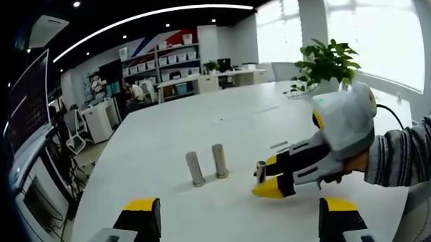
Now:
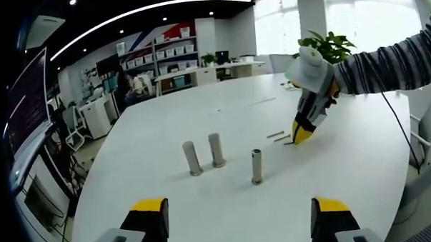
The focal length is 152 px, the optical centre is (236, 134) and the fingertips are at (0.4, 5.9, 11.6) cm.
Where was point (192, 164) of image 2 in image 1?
[195, 175]
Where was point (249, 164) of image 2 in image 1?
[254, 175]
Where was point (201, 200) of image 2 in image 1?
[204, 210]
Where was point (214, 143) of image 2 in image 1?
[217, 154]
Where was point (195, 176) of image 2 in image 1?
[198, 187]
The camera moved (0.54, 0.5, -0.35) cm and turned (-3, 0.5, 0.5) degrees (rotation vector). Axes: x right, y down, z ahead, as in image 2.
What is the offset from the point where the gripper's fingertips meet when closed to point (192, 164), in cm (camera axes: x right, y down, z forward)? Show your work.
In image 1: (195, 175)
Lens distortion: small
Without the rotation = (195, 175) rotated by (3, -0.5, -0.5) degrees = (194, 167)
Parallax in y = 167 − 164 = 3 px, too small to triangulate
Depth by eye ≈ 25.9 cm
Right of the camera ≈ -7.7 cm
Down from the camera ≈ 5.4 cm
From the fingertips = (right, down, depth) − fingertips = (-7.7, 5.4, 25.9) − (0.4, 5.9, 11.6) = (-8.1, -0.5, 14.3) cm
Between the fingers? no
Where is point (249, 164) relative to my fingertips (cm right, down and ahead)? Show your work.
In image 1: (254, 175)
Lens distortion: small
Without the rotation = (254, 175) rotated by (3, -0.5, -0.5) degrees = (253, 166)
Parallax in x = 253 − 249 = 4 px, too small to triangulate
Depth by eye ≈ 28.6 cm
Right of the camera ≈ 2.6 cm
Down from the camera ≈ 5.8 cm
From the fingertips = (right, down, depth) − fingertips = (2.6, 5.8, 28.6) − (0.4, 5.9, 11.6) = (2.2, -0.1, 17.0) cm
Between the fingers? no
